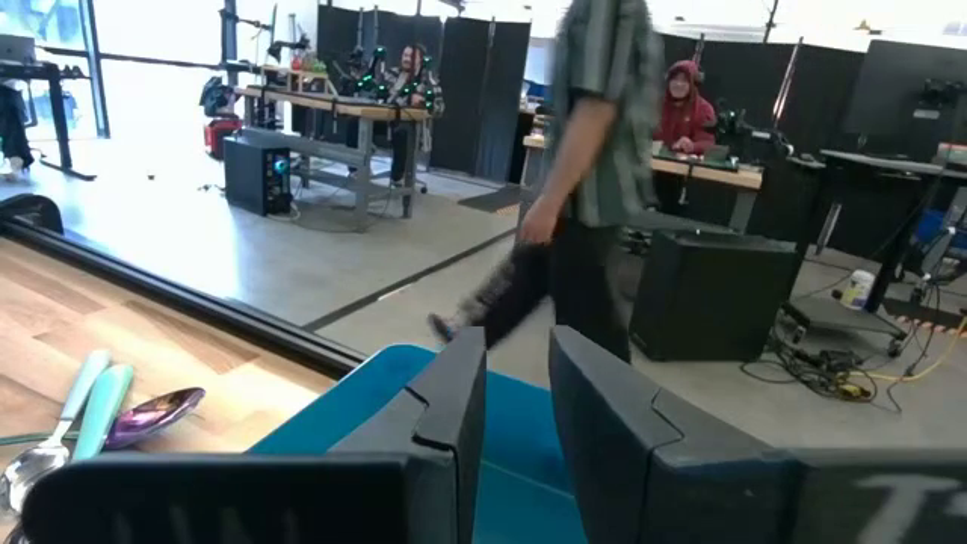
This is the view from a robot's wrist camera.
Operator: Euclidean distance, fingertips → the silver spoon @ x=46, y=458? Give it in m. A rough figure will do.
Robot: 0.33
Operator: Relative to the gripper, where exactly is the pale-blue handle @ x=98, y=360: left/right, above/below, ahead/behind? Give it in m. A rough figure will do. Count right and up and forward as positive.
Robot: -0.30, -0.14, +0.22
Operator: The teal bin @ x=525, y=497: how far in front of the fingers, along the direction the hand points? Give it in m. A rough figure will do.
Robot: 0.15
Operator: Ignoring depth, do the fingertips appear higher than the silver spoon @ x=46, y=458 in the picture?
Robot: yes
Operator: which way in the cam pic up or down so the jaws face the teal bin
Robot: down
